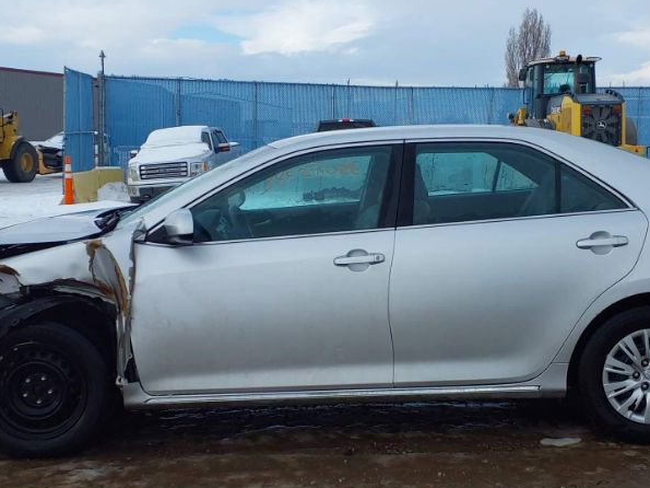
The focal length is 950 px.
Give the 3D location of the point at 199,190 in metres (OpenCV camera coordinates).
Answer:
(-0.62, -0.26, 4.72)

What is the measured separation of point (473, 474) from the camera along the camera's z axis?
4.44 metres

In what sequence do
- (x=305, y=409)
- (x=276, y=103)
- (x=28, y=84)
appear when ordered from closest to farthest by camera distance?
(x=305, y=409)
(x=276, y=103)
(x=28, y=84)

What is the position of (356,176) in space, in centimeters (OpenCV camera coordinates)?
(16, -34, 478)

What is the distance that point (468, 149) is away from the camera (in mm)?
4853

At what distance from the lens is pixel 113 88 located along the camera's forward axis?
2910 centimetres

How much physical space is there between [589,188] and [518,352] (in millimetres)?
909

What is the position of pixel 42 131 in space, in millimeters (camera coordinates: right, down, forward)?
(-16851, -6672, 57130)

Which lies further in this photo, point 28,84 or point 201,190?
point 28,84

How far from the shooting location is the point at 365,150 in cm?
480

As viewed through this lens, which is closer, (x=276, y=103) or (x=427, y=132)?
(x=427, y=132)

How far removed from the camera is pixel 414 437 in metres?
4.98

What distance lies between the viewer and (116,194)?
61.1 feet

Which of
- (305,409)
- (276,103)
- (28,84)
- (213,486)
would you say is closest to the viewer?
(213,486)

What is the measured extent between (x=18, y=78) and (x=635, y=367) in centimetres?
5552

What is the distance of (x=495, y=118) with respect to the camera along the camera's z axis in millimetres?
31642

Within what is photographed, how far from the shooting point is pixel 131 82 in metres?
29.2

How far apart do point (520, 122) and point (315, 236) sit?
1653cm

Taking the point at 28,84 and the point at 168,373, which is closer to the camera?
the point at 168,373

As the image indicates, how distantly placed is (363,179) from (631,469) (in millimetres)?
1901

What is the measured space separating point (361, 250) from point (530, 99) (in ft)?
64.2

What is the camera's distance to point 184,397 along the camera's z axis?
14.9ft

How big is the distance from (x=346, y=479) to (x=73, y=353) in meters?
1.42
